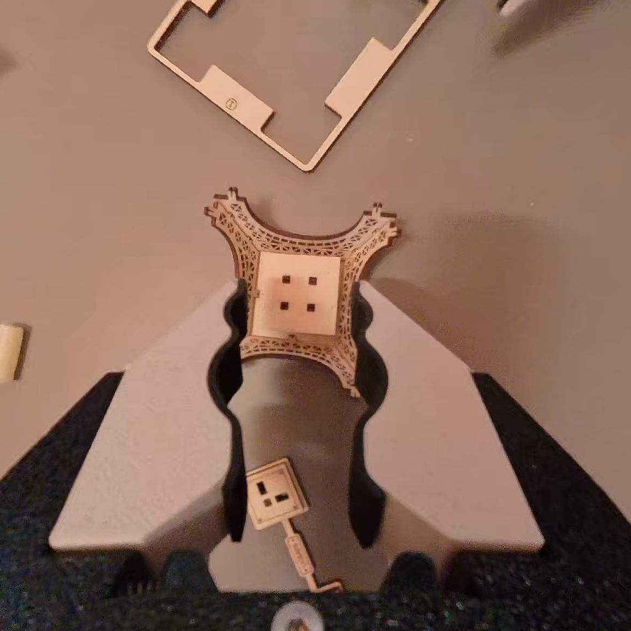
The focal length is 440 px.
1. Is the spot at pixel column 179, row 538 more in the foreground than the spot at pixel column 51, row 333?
yes
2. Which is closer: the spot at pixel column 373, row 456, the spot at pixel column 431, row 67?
the spot at pixel column 373, row 456
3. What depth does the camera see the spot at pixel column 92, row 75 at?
about 8 inches
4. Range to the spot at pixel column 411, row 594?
about 2 inches
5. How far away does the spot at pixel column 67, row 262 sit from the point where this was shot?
about 8 inches
